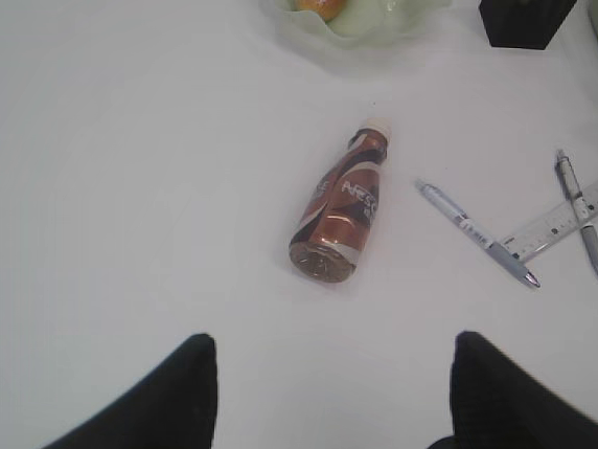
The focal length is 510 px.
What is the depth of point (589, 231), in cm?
50.2
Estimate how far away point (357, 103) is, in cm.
54.6
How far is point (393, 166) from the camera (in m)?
0.51
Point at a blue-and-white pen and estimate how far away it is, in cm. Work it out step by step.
Position in the image: (428, 191)
Opposite edges: (417, 180), (536, 287)
Apparent size = sqrt((536 - 417)^2 + (287 - 180)^2) = 160 px
Actual size: about 14.8 cm
Depth = focal length * actual size / apparent size = 510 * 14.8 / 160 = 47.2 cm
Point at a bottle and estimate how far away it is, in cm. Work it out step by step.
Position in the image: (328, 241)
Opposite edges: (318, 184), (375, 211)
Apparent size = sqrt((375 - 318)^2 + (211 - 184)^2) = 63 px
Actual size: about 5.3 cm
Depth = focal length * actual size / apparent size = 510 * 5.3 / 63 = 42.9 cm
